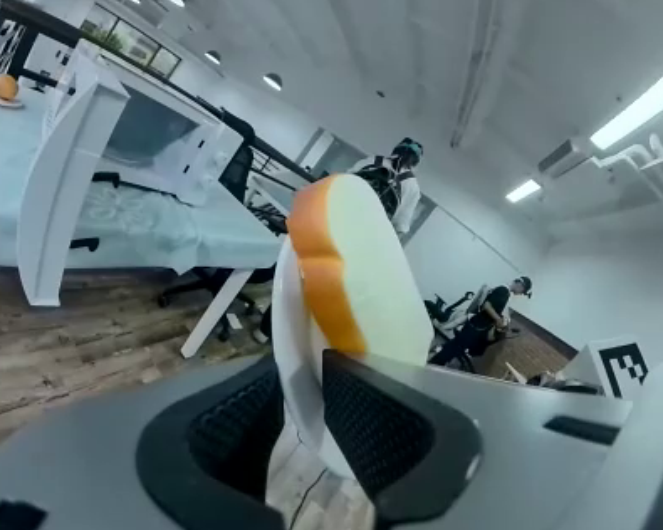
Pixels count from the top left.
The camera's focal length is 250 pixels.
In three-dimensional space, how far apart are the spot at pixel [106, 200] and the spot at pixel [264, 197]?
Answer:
roughly 139.3 cm
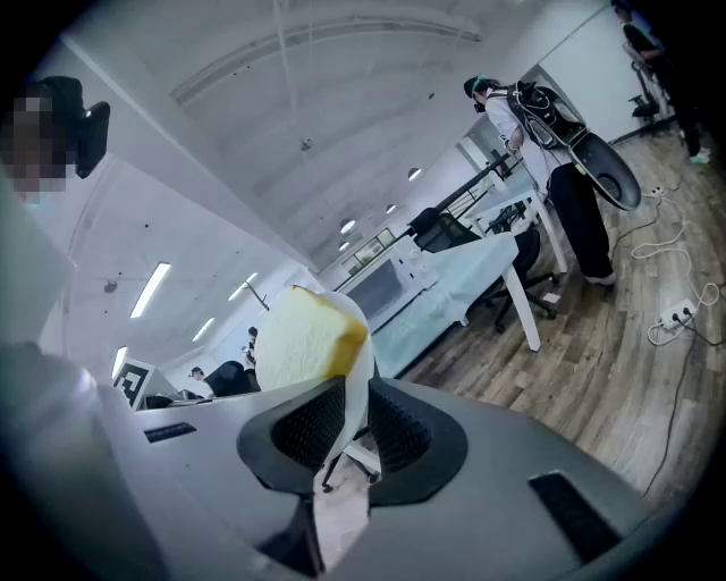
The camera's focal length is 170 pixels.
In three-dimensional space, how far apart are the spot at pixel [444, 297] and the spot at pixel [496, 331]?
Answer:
roughly 90.5 cm
